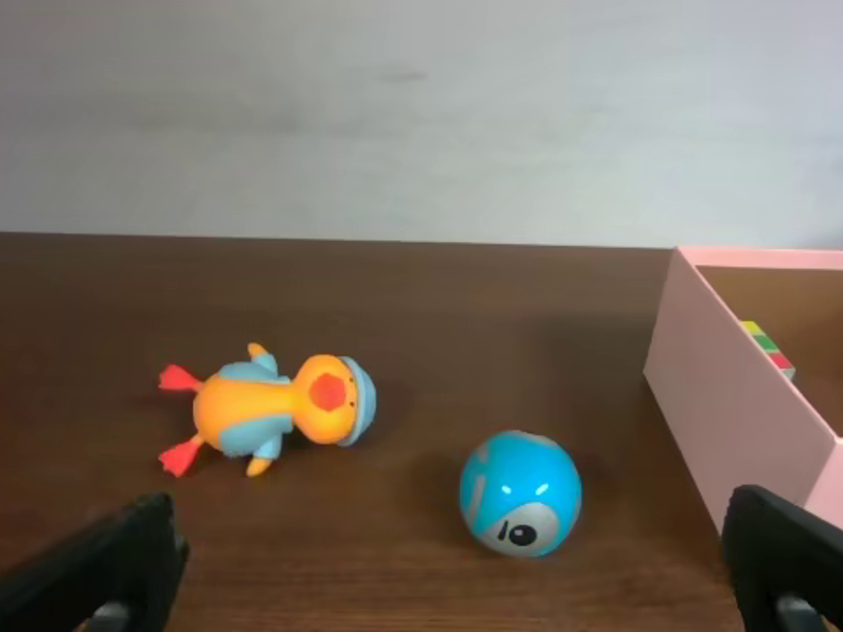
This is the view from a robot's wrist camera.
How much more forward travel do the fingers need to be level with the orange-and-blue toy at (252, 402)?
The orange-and-blue toy at (252, 402): 18.8 centimetres.

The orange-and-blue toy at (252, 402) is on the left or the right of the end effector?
Should be left.

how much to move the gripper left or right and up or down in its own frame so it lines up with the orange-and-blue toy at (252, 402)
Move 11.3 centimetres to the left and 10.7 centimetres down.

